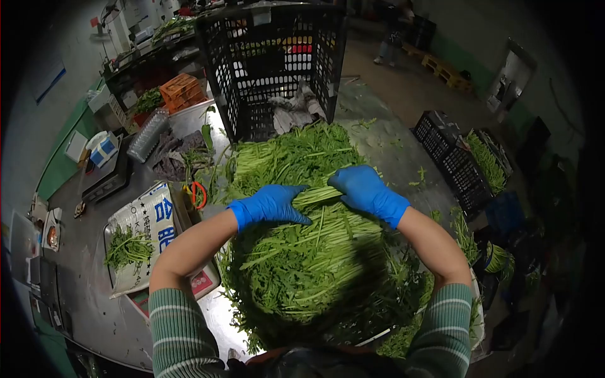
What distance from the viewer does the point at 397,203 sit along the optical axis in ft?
0.947

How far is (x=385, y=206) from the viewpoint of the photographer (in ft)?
0.982

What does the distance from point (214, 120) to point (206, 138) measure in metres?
0.111

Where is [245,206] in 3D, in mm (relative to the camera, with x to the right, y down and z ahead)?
(-83, 23, 307)

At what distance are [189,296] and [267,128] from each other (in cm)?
63.8

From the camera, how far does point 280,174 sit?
50.8 centimetres

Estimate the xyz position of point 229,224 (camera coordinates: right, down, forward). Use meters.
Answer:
(-0.104, 0.049, 0.283)

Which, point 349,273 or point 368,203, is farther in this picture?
point 349,273

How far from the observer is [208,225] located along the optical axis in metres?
0.268

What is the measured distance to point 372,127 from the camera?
29.28 inches

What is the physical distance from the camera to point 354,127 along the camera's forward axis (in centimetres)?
73.4

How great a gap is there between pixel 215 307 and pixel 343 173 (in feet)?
1.549

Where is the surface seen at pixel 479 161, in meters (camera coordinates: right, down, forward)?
(1.188, -0.199, 0.817)

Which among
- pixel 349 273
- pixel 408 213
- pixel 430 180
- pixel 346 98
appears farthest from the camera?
pixel 346 98

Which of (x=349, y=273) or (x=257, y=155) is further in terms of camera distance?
(x=257, y=155)

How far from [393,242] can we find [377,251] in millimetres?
159

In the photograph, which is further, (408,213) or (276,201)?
(276,201)

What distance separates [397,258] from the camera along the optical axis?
19.43 inches

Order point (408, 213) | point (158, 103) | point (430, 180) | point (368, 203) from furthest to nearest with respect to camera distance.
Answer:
point (158, 103) > point (430, 180) > point (368, 203) > point (408, 213)

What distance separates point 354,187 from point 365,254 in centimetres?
16.5

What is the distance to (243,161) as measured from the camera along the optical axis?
53.8 centimetres

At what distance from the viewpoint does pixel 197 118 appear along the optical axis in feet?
2.561

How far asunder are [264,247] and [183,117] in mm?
795
